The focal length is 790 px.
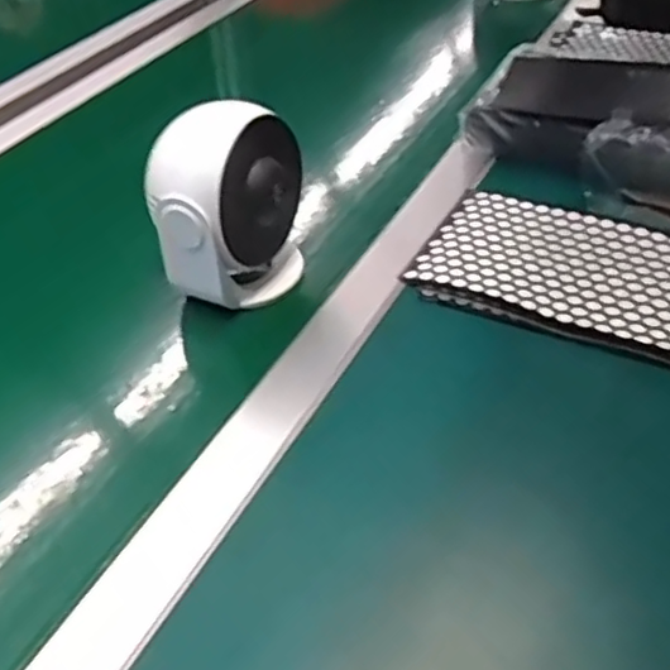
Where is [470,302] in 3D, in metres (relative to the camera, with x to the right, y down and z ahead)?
(0.093, -0.023, 0.551)

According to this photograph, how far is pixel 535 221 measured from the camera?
24.32 inches

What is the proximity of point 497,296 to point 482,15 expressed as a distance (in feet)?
2.166

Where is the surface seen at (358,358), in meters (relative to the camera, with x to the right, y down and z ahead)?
(0.017, 0.017, 0.582)

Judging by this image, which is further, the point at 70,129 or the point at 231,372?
the point at 70,129

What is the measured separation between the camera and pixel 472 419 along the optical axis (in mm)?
561

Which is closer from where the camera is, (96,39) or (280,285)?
(280,285)

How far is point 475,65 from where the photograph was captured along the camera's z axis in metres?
1.077

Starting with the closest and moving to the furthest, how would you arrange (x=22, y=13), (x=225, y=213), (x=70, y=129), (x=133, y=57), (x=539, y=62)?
(x=225, y=213) → (x=539, y=62) → (x=70, y=129) → (x=133, y=57) → (x=22, y=13)

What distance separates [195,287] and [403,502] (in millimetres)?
218

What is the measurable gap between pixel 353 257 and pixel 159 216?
18.3cm

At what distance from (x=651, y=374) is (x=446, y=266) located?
6.08 inches

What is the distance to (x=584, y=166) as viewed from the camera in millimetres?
643

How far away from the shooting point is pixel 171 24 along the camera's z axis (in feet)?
3.568

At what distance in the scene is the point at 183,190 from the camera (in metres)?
0.499

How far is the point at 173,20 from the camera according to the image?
3.558 ft

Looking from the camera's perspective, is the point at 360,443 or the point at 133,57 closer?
the point at 360,443

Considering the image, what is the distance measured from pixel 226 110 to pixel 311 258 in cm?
15.5

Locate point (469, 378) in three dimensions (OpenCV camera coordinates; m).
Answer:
(0.093, 0.030, 0.558)

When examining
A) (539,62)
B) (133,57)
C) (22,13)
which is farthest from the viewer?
(22,13)

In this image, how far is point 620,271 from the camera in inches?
22.55

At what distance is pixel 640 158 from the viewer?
2.064 ft

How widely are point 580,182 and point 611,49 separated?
29.5cm
